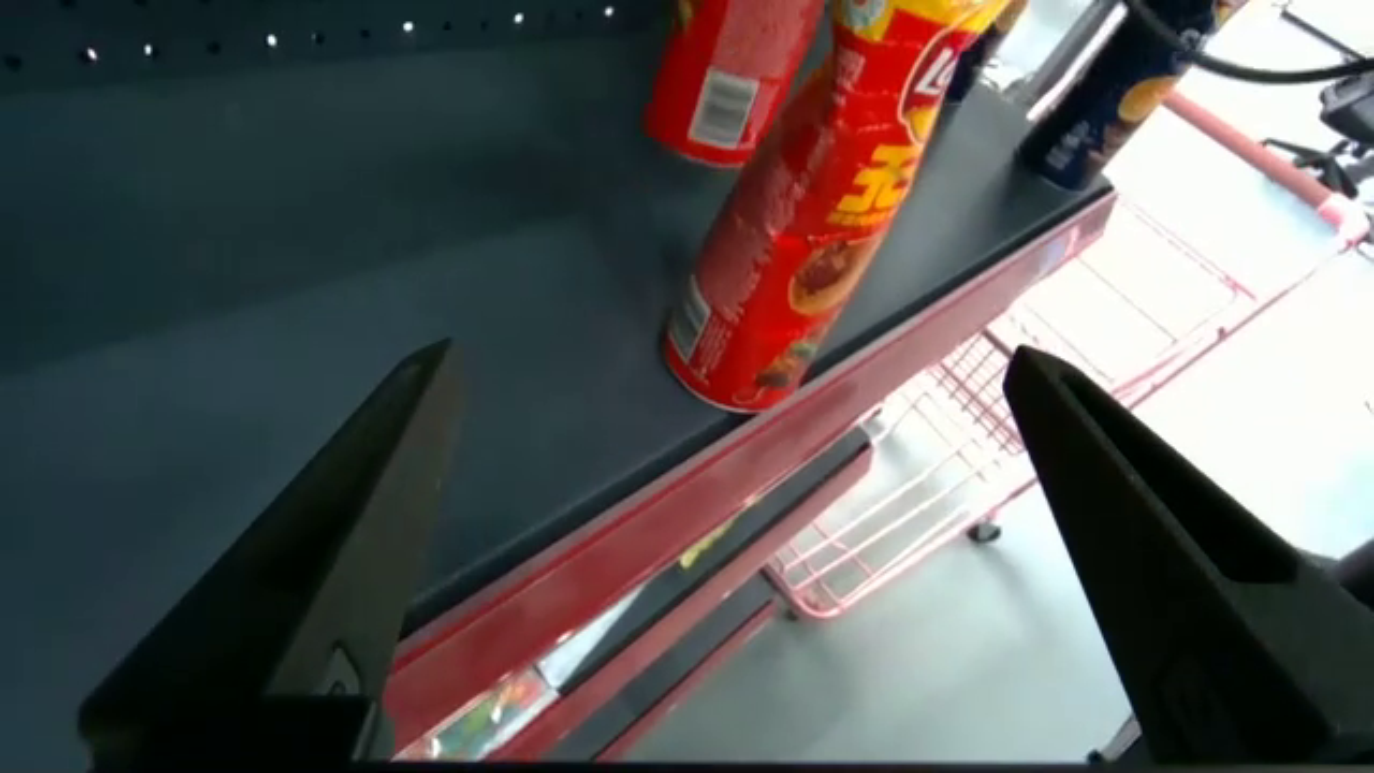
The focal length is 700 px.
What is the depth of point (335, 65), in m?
0.370
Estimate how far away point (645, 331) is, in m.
0.317
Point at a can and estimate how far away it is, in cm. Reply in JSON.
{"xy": [799, 228], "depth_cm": 24.3}
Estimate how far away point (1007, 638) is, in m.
1.400
